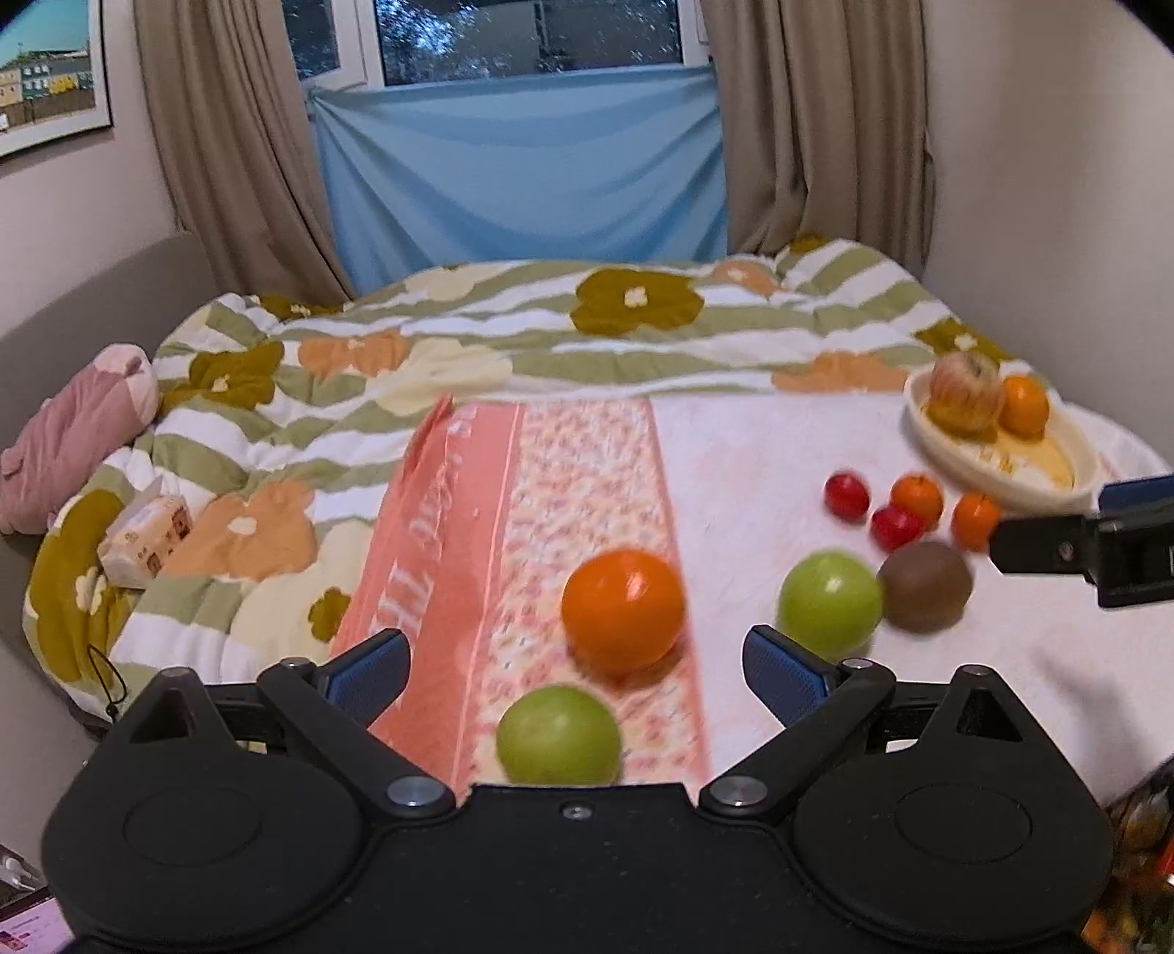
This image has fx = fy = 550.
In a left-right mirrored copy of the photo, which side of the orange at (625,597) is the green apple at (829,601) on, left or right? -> Left.
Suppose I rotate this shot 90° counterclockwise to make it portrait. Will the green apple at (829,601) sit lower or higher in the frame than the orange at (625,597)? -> Higher.
